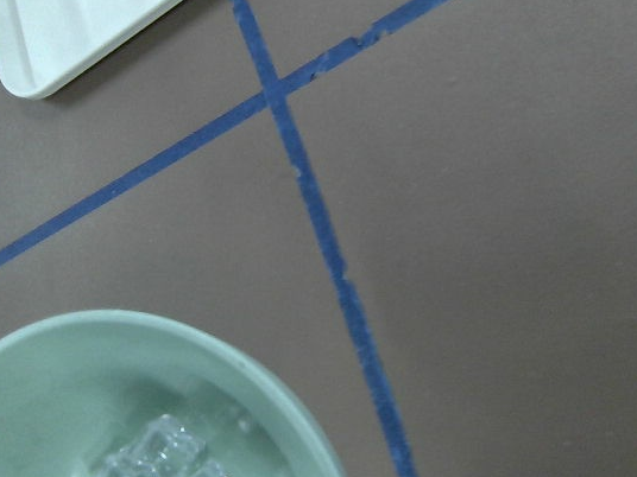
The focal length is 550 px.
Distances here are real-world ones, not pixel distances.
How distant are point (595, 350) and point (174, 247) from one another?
0.693ft

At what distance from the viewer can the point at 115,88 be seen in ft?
1.085

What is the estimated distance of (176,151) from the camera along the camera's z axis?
0.308 metres

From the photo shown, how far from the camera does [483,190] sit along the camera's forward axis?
24.1cm

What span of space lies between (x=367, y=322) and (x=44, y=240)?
21.6 cm

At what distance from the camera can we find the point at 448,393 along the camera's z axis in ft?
0.780

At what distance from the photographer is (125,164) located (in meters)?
0.322

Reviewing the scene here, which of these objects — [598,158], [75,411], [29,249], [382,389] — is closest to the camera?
[75,411]

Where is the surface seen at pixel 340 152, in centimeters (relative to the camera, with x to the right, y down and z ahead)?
(1.1, -4.2, 26.9)

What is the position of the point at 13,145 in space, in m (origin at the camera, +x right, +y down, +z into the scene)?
(-0.201, -0.062, 0.362)

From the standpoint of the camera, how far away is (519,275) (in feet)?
0.760

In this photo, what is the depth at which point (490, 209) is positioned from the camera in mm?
239

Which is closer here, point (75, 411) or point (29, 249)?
point (75, 411)

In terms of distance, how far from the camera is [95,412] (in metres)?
0.198

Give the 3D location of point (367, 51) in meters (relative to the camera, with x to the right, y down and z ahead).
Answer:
(0.024, -0.091, 0.269)

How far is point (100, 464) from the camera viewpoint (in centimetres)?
20.0

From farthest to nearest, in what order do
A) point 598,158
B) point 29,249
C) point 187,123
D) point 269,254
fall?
1. point 29,249
2. point 187,123
3. point 269,254
4. point 598,158

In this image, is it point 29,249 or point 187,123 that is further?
point 29,249

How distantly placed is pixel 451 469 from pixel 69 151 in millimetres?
282

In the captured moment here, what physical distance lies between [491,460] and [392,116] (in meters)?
0.158

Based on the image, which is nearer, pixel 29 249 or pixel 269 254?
pixel 269 254

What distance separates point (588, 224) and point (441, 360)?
83 millimetres

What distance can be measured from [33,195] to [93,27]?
11.1cm
